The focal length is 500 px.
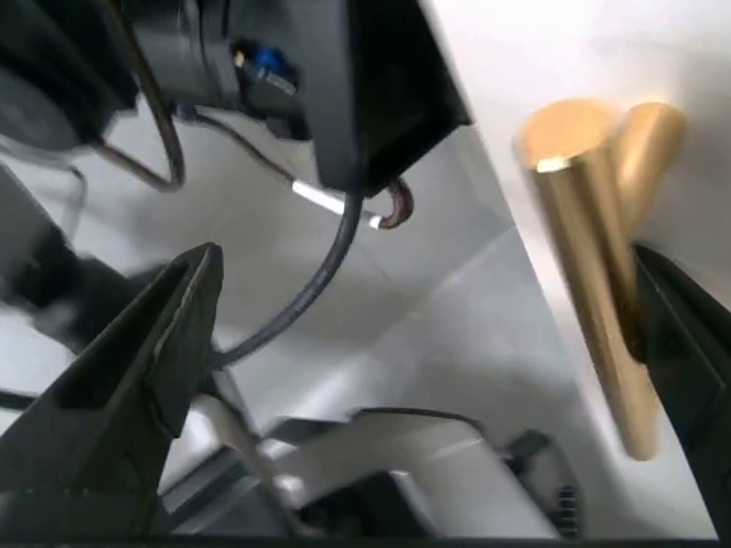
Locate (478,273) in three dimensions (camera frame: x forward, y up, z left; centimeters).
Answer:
(82.9, 0.1, -19.2)

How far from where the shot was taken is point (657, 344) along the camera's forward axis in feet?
0.321

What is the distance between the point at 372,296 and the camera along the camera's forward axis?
0.802 metres

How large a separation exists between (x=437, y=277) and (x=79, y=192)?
20.55 inches

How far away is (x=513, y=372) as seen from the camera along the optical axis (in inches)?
28.57

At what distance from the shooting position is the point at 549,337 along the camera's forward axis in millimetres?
722

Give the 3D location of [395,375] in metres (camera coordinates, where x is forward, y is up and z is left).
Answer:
(0.845, -0.173, -0.052)

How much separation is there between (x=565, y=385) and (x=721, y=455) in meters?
0.656

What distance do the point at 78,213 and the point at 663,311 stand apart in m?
0.652

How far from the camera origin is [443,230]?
29.97 inches

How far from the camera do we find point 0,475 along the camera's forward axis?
0.213 feet

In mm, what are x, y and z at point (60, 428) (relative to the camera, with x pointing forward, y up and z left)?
(71, -22, 43)

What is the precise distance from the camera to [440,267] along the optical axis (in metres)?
0.808

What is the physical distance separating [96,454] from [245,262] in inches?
25.01

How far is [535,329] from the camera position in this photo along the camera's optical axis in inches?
28.96

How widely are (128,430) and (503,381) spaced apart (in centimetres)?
71.3

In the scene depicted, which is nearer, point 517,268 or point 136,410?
point 136,410

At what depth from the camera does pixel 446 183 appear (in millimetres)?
740

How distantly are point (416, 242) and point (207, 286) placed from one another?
677 millimetres

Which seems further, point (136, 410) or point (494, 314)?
point (494, 314)
